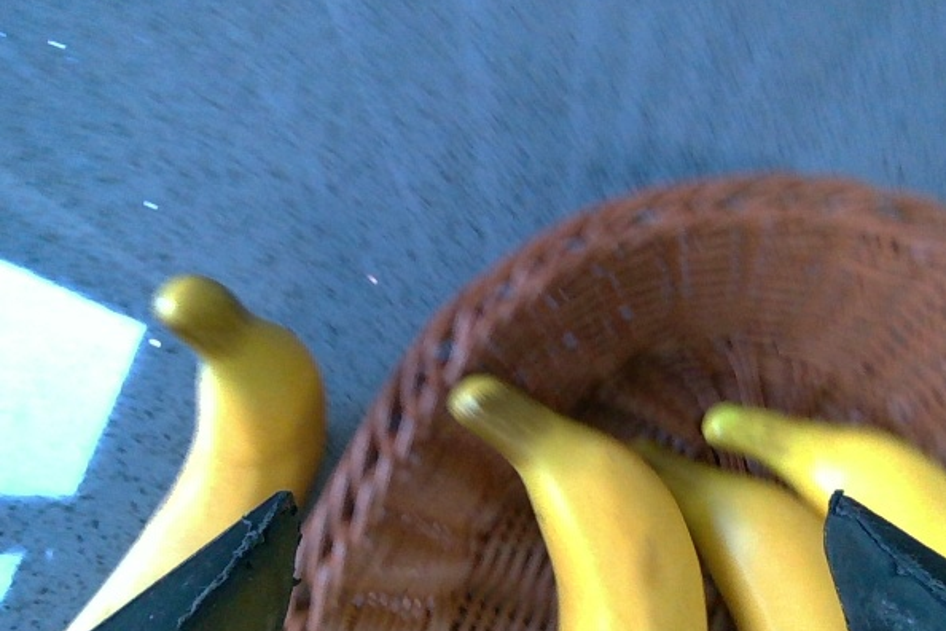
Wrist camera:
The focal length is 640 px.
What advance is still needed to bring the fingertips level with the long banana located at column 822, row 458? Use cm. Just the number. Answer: 8.8
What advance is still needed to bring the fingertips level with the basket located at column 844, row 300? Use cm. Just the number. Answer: 11.0
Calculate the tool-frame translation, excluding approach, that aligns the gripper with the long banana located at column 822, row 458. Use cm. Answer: 9.4 to the right, 5.8 down
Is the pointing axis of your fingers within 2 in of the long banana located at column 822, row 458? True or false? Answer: False
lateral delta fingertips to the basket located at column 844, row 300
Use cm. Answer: 9.8 to the right
